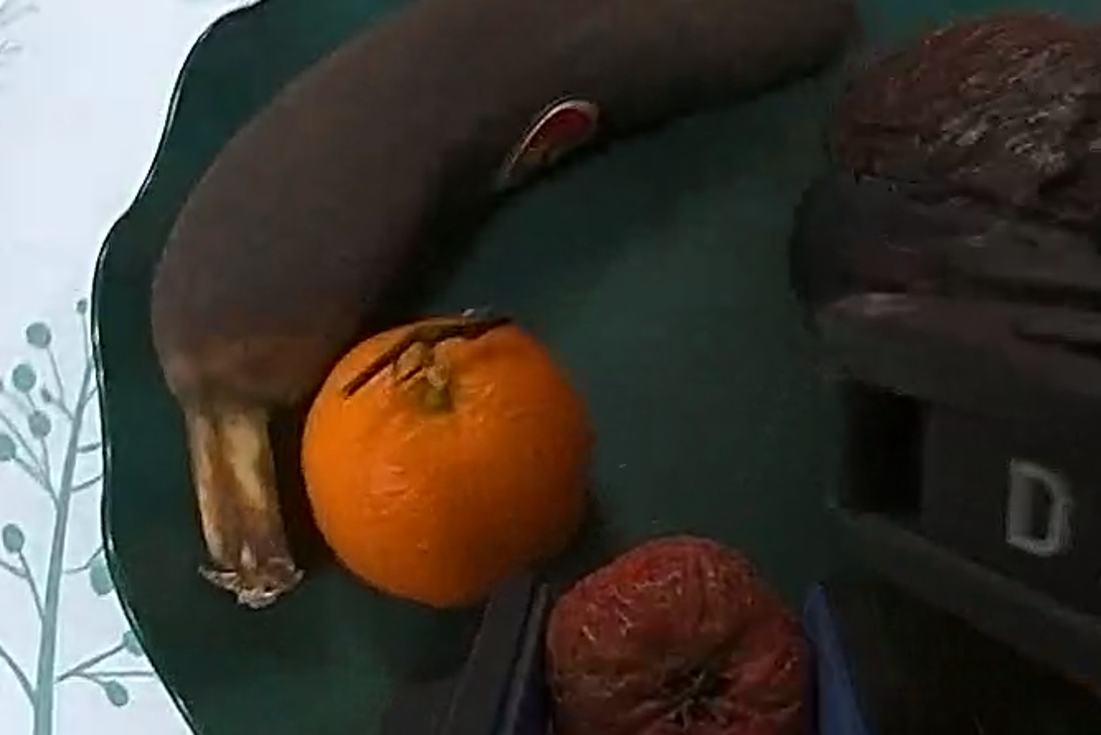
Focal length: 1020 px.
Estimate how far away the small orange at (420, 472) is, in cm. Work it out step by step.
Physical size ≈ 3.9 cm
Edges: (320, 537), (569, 377)
Size in the image = √((569 − 320)² + (537 − 377)²) = 296 px
Distance = focal length × physical size / size in the image = 1020 × 3.9 / 296 = 13.4 cm
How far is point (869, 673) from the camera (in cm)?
9.8
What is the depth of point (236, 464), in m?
0.13
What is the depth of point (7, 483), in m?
0.15
